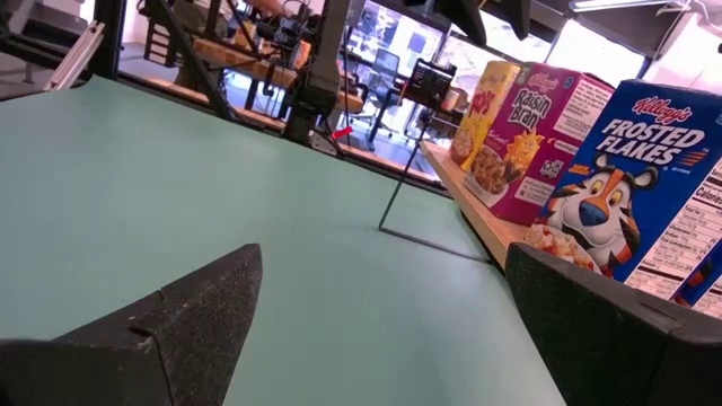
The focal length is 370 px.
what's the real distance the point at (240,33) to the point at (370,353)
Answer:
Around 85.9 centimetres
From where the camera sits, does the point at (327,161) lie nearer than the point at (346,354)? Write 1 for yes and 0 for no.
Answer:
0
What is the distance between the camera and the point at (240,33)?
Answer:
Around 91.1 centimetres
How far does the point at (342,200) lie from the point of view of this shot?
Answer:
Around 62.2 centimetres
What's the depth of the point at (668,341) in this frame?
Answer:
Around 6.0 centimetres
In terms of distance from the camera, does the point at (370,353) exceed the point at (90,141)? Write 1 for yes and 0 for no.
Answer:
0
